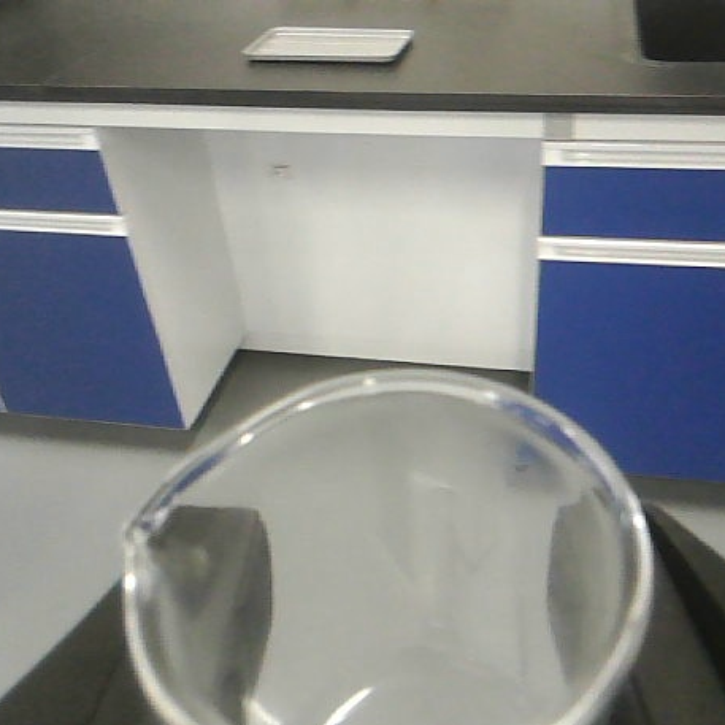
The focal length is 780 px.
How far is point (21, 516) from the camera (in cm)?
148.1
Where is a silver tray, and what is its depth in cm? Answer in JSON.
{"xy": [281, 43], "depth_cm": 122.6}
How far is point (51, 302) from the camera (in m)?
1.399
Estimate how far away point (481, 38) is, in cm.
121.7
